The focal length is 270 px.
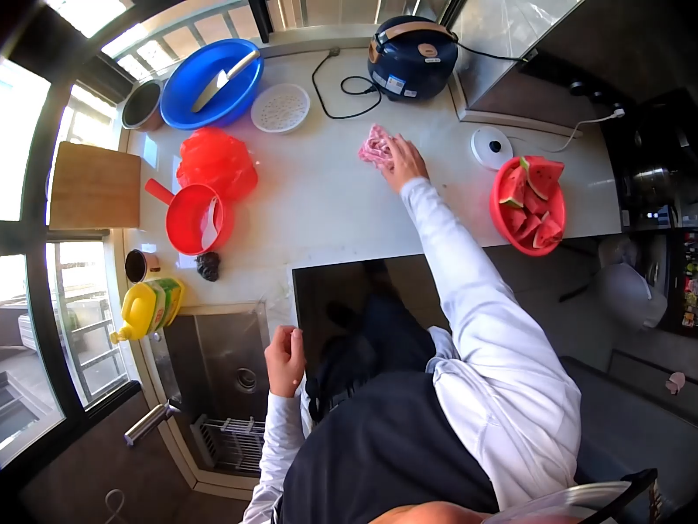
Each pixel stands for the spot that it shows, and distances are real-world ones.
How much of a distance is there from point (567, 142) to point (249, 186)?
110.3 cm

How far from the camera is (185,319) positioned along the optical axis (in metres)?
0.857

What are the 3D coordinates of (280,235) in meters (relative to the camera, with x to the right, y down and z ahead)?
(-0.188, -0.074, 0.717)

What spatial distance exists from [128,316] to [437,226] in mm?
686

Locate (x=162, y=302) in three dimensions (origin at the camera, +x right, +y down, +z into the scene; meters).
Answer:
(-0.466, 0.096, 0.546)

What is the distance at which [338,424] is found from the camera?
1.112 ft

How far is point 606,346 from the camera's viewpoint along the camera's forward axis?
51.81 inches

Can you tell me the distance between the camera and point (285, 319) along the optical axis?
2.266ft

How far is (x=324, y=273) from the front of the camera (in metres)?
1.517

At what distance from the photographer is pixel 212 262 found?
0.615 meters

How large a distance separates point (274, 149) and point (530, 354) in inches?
30.34

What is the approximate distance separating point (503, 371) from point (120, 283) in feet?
3.343

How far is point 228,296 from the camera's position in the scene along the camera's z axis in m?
0.692

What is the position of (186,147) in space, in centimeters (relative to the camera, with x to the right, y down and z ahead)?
(-36.6, -25.8, 48.3)

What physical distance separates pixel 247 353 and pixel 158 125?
93.1 centimetres

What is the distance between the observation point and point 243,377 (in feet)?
3.091

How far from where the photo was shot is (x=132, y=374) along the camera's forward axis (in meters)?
0.640

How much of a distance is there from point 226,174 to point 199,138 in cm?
11.5
